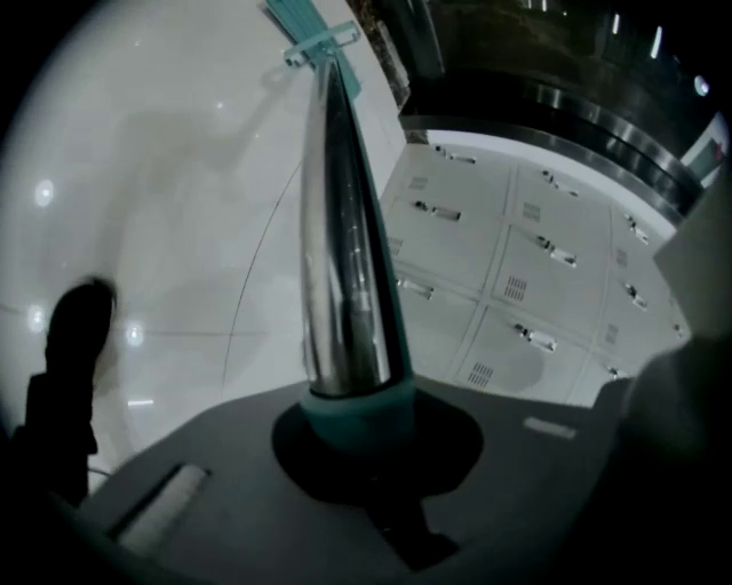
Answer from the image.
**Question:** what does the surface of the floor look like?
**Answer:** it's smooth and glossy, with bright spots of light reflected in it.

**Question:** What's farther from the viewpoint: the spot at pixel (x=273, y=329) or the chrome pole at pixel (x=344, y=263)?
**Answer:** spot at pixel (x=273, y=329)

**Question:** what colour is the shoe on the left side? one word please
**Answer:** black

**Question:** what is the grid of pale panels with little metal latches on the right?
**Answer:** it looks like a bank of lockers or cabinet doors.

**Question:** Report the depth value at the spot at pixel (x=472, y=264). Use meters. Leave out the unit.
**Answer:** 0.492

**Question:** How far away does the spot at pixel (x=256, y=331) sit from the point where this was shot (meters)? Leave out the unit.
**Answer:** 0.411

